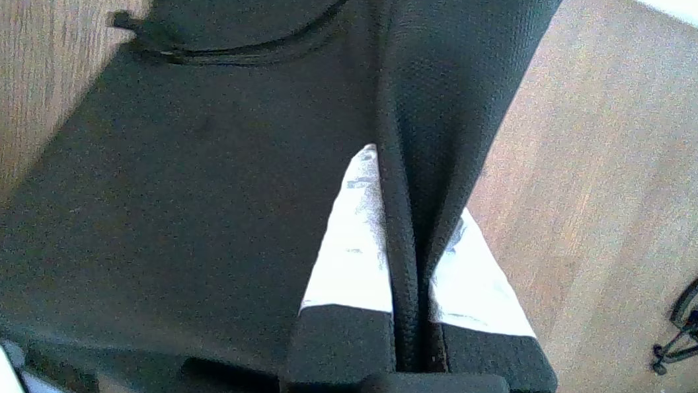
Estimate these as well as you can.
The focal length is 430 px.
For my depth test, please say which of pixel 495,191 and pixel 5,45 is the farther object.
=> Pixel 495,191.
For my depth test, please say which of pixel 697,391 and pixel 494,219 is the farther object.
=> Pixel 697,391.
For my depth test, please say which of pixel 550,124 and pixel 16,17 is the farther object.
=> Pixel 550,124.
Estimate the camera's range to pixel 607,151.
=> 33.6 inches.
How much is the distance from pixel 16,17 to pixel 494,219?
=> 31.0 inches.
How far does pixel 607,151 sit from pixel 697,391?
=> 36.7 inches.
Measure the straight-line distance from pixel 550,124 to pixel 5,45.
=> 32.8 inches.
